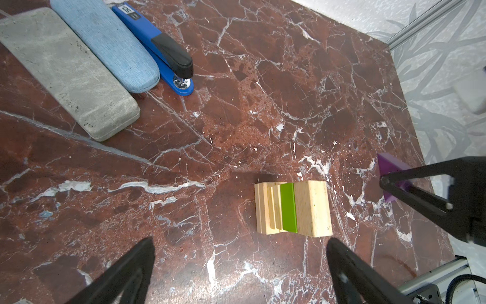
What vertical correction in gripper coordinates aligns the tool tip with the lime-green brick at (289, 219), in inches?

down: 3.7 in

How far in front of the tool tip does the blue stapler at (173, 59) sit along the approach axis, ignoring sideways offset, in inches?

approximately 8.3 in

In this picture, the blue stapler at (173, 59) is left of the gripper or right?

left

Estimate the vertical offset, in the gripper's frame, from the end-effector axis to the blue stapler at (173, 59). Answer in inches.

up: 3.5 in

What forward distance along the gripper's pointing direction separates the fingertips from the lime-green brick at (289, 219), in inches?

approximately 4.2 in

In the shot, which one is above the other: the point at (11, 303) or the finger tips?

the finger tips

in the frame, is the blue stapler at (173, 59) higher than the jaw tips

yes

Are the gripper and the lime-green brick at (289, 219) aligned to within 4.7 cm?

no

